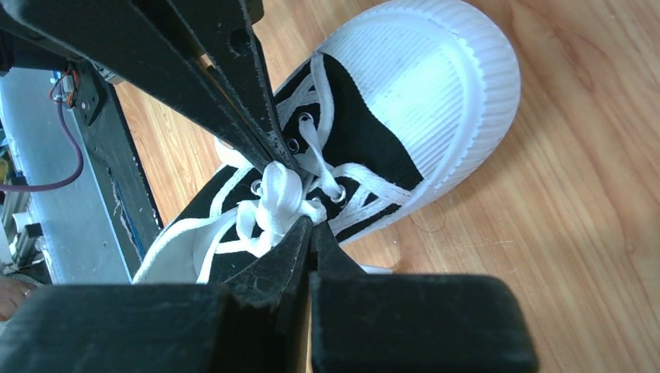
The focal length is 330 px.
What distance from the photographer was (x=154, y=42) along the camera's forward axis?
9.5cm

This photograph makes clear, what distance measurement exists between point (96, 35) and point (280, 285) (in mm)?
79

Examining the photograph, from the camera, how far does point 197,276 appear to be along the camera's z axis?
219mm

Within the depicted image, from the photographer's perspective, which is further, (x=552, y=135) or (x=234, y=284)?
(x=552, y=135)

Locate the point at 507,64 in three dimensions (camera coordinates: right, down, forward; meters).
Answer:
(0.064, -0.043, 0.118)

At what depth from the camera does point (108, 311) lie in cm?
3.2

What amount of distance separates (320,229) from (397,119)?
0.052 metres

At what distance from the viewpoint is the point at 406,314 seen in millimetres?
32

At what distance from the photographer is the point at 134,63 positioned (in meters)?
0.097

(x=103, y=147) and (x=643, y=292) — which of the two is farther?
(x=103, y=147)

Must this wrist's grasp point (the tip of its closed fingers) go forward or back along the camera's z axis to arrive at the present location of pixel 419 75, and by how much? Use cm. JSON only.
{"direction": "back", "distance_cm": 2.7}

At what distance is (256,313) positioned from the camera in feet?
0.145

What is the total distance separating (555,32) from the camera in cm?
12.9

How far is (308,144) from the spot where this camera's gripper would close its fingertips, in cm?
3.8

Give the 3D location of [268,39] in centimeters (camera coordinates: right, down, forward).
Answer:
(-3.9, -9.7, 22.3)

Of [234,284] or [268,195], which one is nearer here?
[234,284]

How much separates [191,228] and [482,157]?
0.513 feet

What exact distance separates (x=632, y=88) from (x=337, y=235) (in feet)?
0.406

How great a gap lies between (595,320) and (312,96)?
15.4 centimetres

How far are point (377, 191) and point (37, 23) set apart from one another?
0.372 feet

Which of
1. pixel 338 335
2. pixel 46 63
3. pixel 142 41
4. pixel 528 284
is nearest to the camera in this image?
pixel 338 335

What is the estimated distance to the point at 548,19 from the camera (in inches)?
5.11

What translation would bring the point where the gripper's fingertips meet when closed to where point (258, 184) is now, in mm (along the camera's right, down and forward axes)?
(-29, -18, 25)

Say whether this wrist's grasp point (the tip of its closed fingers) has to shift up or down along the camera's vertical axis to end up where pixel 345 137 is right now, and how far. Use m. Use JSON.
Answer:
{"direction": "up", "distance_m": 0.039}

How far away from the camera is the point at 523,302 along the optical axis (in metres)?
0.152

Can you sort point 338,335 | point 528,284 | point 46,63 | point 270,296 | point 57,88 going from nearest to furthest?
point 338,335 → point 270,296 → point 528,284 → point 46,63 → point 57,88

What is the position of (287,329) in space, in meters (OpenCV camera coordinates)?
(-0.007, 0.027, 0.063)
